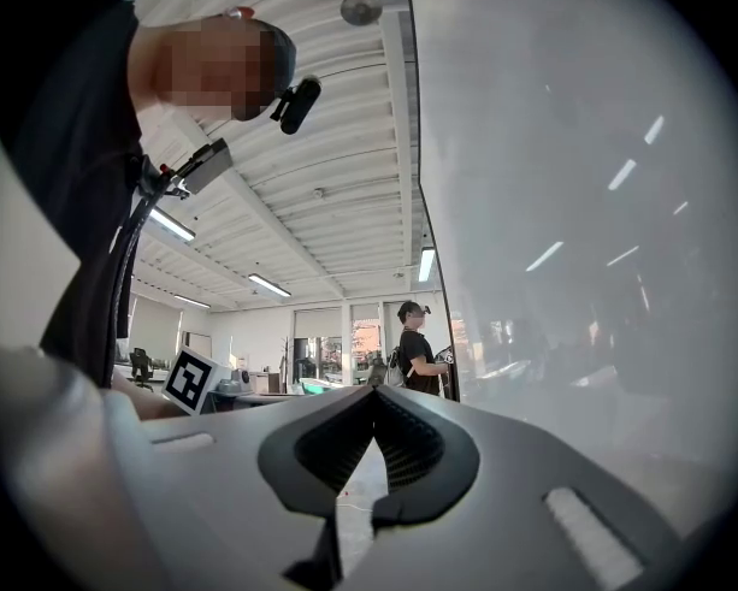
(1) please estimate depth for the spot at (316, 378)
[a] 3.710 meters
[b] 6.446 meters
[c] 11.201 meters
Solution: a
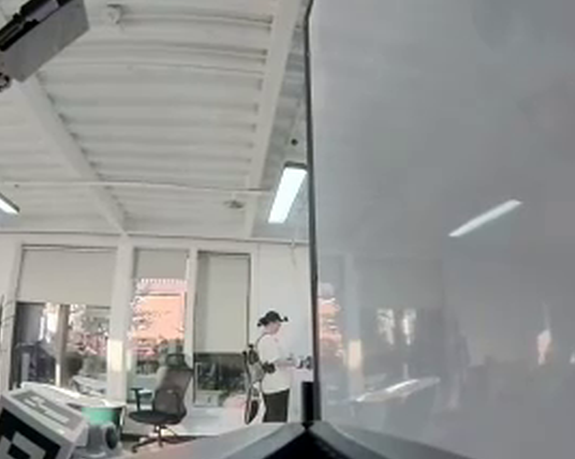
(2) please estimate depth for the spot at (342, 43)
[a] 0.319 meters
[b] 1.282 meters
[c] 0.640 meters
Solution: a
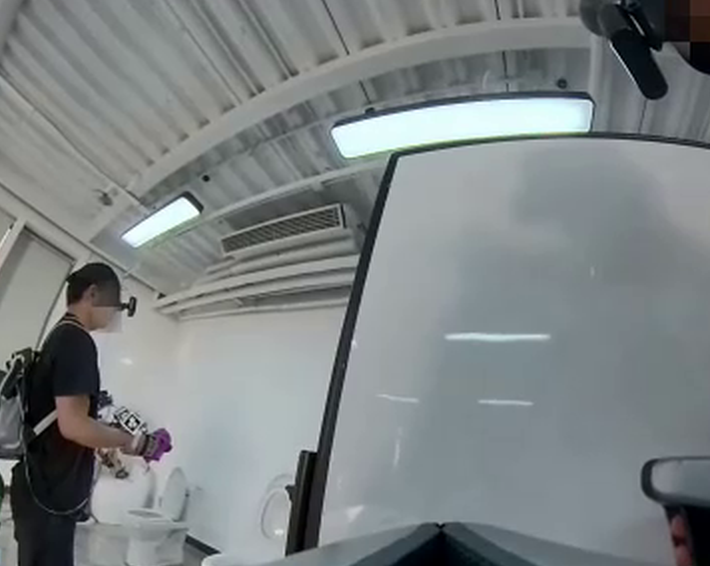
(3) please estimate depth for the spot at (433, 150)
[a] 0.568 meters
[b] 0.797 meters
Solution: a
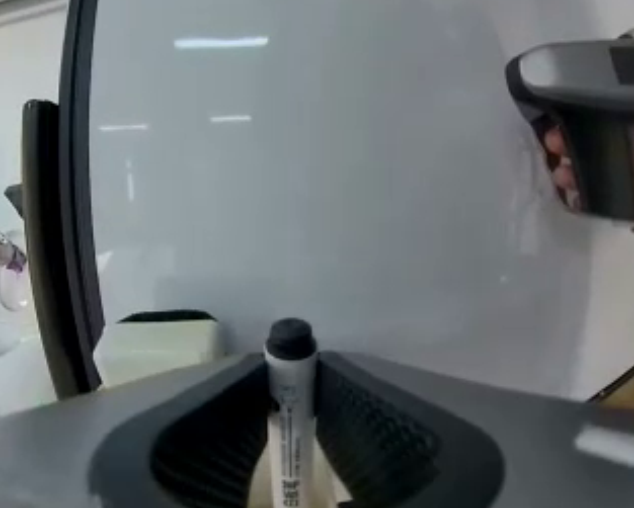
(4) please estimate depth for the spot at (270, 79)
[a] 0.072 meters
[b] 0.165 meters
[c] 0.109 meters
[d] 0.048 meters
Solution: b
